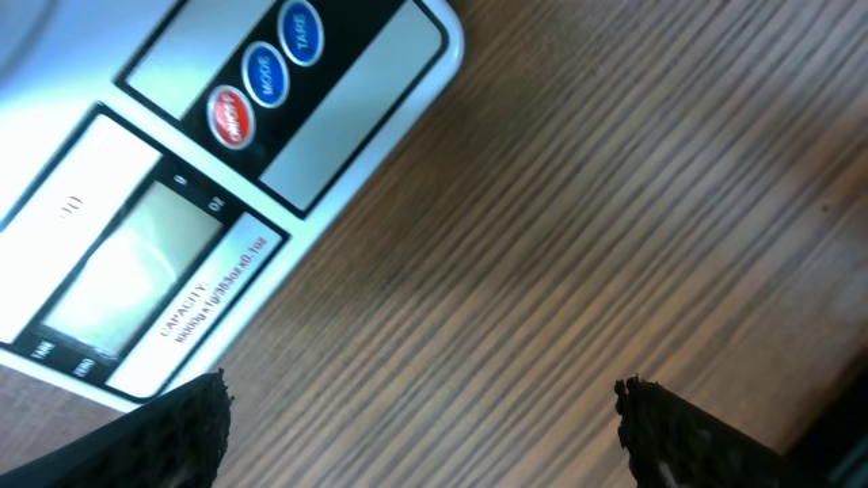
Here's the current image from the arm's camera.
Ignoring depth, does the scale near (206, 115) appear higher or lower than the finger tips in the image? The scale near (206, 115) is higher in the image.
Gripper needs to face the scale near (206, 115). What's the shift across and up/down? It needs 5.8 cm to the left and 5.3 cm up.
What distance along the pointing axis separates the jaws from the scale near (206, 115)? Still 4.5 cm.
